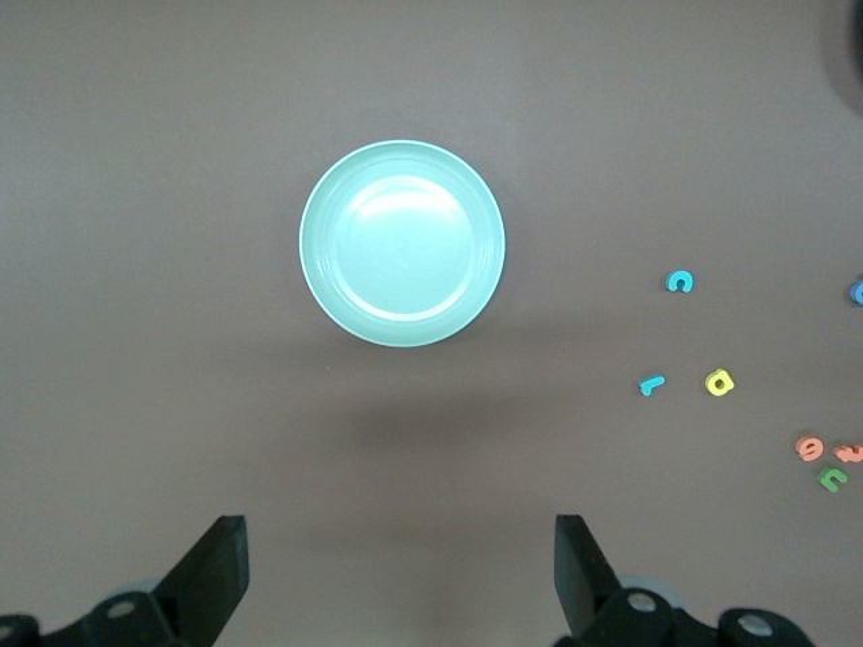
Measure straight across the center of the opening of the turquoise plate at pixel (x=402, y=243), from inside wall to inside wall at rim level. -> 7 in
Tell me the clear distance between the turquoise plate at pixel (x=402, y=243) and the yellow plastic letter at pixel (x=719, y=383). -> 10 in
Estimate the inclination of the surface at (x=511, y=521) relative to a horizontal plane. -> 0°
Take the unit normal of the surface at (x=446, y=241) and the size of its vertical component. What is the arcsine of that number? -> 88°
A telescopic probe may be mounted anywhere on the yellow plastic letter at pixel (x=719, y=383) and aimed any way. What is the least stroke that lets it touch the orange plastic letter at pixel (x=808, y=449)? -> 4 in
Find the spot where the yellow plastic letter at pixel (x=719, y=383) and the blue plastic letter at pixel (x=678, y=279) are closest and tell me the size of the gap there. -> 4 in
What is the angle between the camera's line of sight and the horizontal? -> 80°
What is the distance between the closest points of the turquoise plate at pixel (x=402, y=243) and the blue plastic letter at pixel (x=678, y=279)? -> 7 in
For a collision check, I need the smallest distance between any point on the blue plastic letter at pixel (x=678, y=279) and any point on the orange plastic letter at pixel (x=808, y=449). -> 8 in
